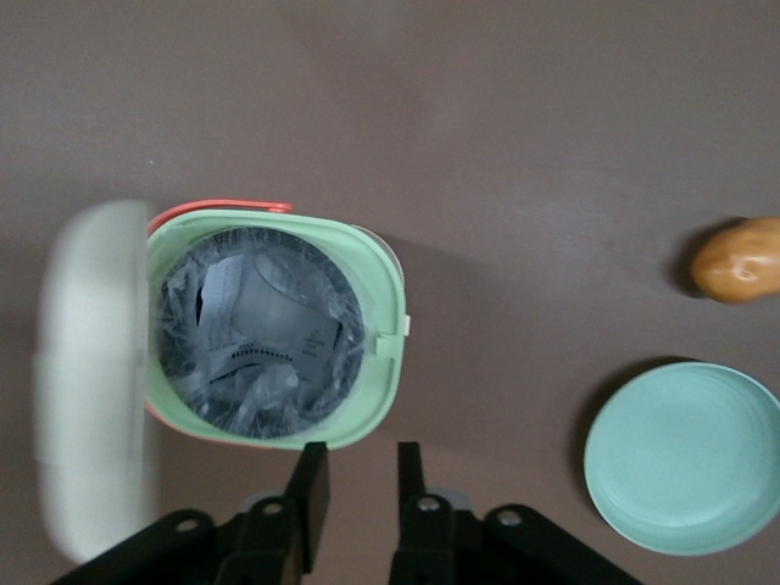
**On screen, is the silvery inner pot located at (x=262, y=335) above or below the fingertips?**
In the image, the silvery inner pot located at (x=262, y=335) is above the fingertips.

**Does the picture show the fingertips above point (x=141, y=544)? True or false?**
True.

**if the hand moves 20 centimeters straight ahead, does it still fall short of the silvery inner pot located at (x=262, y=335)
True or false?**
False

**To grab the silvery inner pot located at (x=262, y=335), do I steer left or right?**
Left, I think.

